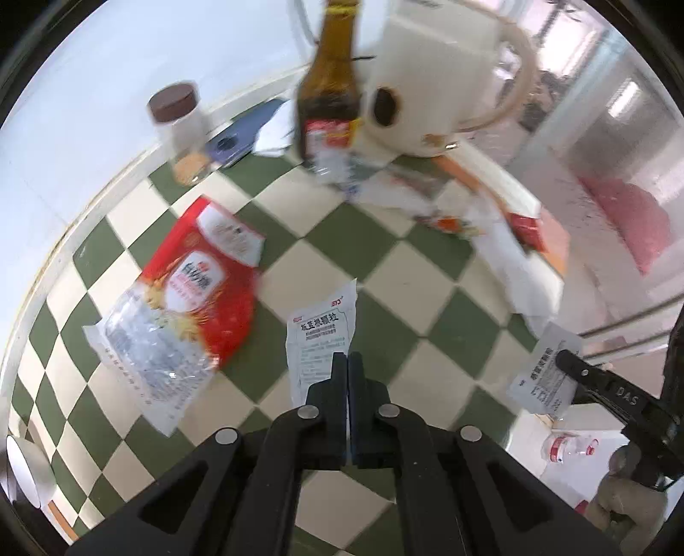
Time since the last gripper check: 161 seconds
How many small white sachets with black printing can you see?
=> I can see two small white sachets with black printing.
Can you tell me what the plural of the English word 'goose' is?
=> The plural of 'goose' is 'geese'.
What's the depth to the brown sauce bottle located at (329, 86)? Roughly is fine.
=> 22 centimeters.
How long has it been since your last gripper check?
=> 161 seconds
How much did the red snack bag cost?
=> I can't tell from the photo.
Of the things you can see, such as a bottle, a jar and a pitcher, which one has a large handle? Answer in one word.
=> Pitcher
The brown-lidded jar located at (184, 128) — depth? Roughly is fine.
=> 22 centimeters.
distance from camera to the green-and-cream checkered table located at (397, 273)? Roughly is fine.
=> 30 centimeters.
